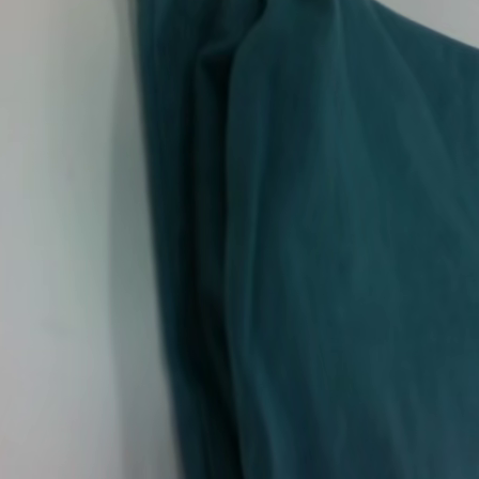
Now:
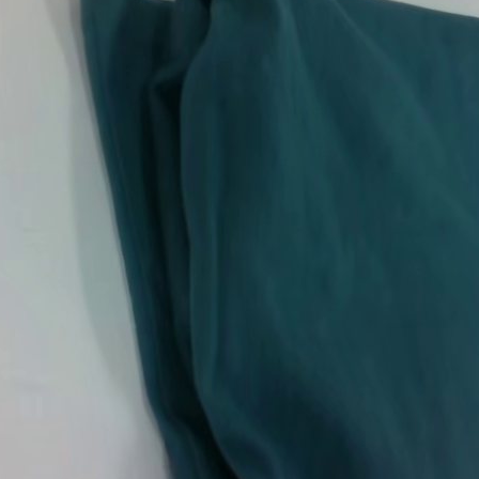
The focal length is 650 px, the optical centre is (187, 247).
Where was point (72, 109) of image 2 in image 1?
[120, 68]
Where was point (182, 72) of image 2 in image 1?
[232, 48]
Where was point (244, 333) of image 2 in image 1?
[274, 304]
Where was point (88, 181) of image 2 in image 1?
[129, 140]
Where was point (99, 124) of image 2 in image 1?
[145, 87]
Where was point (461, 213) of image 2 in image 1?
[470, 230]
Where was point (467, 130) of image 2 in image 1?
[477, 156]
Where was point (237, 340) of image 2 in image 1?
[267, 311]
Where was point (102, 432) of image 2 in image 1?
[122, 386]
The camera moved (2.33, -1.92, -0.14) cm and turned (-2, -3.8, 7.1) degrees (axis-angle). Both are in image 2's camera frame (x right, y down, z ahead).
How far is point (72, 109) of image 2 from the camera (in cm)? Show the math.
Match in image 1: (120, 68)
Lens distortion: small
With the camera's turn undone = (120, 68) rotated by (2, 3.8, -7.1) degrees = (140, 52)
Disparity in x = 140 − 72 = 68 px
Pixels from centre = 140 − 187 = -47 px
Depth = (focal length × move right − pixels from centre × move ahead) ÷ disparity = (650 × 2.33 − (-47) × (-0.14)) ÷ 68 = (1514.5 − 6.58) ÷ 68 = 1507.92 ÷ 68 = 22.2 cm
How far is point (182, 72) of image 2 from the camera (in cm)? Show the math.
Match in image 1: (232, 48)
Lens distortion: small
With the camera's turn undone = (232, 48) rotated by (2, 3.8, -7.1) degrees = (249, 15)
Disparity in x = 249 − 182 = 67 px
Pixels from centre = 249 − 187 = 62 px
Depth = (focal length × move right − pixels from centre × move ahead) ÷ disparity = (650 × 2.33 − 62 × (-0.14)) ÷ 67 = (1514.5 − (-8.68)) ÷ 67 = 1523.18 ÷ 67 = 22.7 cm
